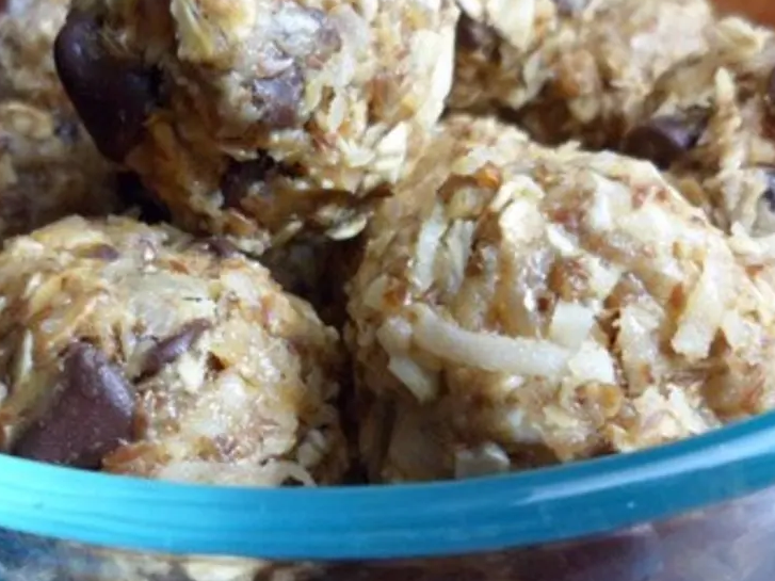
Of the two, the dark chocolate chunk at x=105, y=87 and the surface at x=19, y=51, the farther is the surface at x=19, y=51.
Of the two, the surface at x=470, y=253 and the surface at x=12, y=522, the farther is the surface at x=470, y=253.
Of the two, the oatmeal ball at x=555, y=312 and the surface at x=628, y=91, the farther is the surface at x=628, y=91.
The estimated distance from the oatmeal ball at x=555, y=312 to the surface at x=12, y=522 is 5 centimetres.
